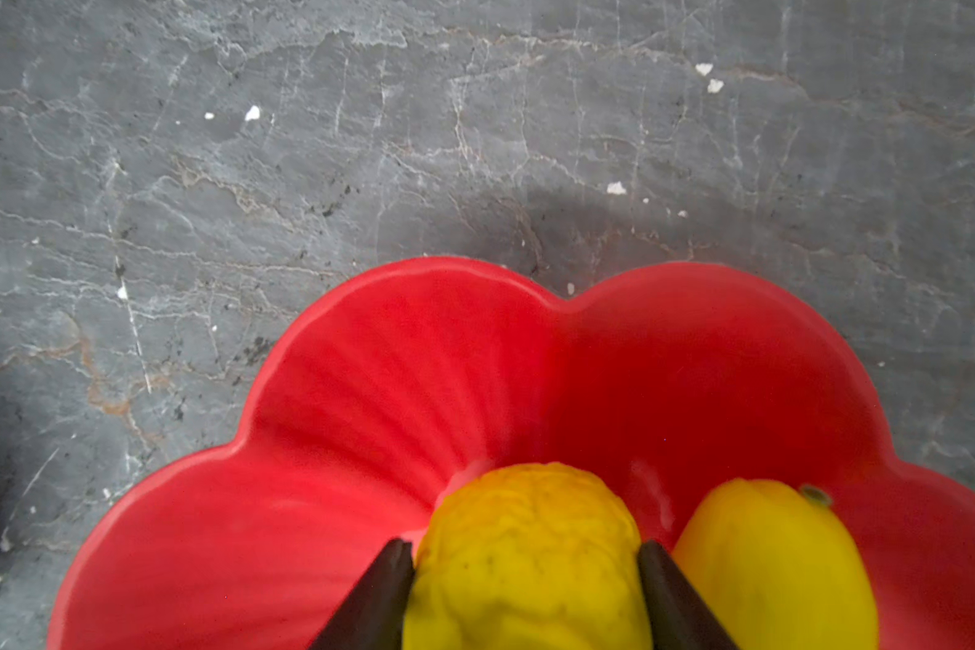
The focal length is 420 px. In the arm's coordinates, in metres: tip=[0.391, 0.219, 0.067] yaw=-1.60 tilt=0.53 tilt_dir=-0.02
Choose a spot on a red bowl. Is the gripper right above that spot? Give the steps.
Red bowl: at (682, 380)
Going straight down, the gripper lands at: (529, 555)
Gap right in the image ≈ 0.045 m
Gap up in the image ≈ 0.035 m
Image right, in the arm's axes = (cos(yaw), sin(yaw)) = (cos(-1.60), sin(-1.60)) = (-0.029, -1.000)
Image up, in the arm's axes = (-sin(yaw), cos(yaw)) = (1.000, -0.029)
Move = gap right × image right + gap up × image up = 0.045 × (-0.029, -1.000) + 0.035 × (1.000, -0.029) = (0.034, -0.046) m
Target = tip + move = (0.391, 0.219) + (0.034, -0.046) = (0.425, 0.173) m
Distance to move = √(0.034² + (-0.046)²) = 0.057 m
Lined up (within 0.02 m)? 0.057 ≥ 0.02, so no
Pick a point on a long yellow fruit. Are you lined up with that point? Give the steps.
Long yellow fruit: at (526, 613)
Going straight down, the gripper lands at: (529, 555)
Gap right in the image ≈ 0.000 m
Gap up in the image ≈ 0.001 m
Image right, in the arm's axes = (cos(yaw), sin(yaw)) = (cos(-1.60), sin(-1.60)) = (-0.029, -1.000)
Image up, in the arm's axes = (-sin(yaw), cos(yaw)) = (1.000, -0.029)
Move = gap right × image right + gap up × image up = 0.000 × (-0.029, -1.000) + 0.001 × (1.000, -0.029) = (0.001, 0.000) m
Target = tip + move = (0.391, 0.219) + (0.001, 0.000) = (0.392, 0.219) m
Distance to move = √(0.001² + 0.000²) = 0.001 m
Lined up (within 0.02 m)? 0.001 < 0.02, so yes
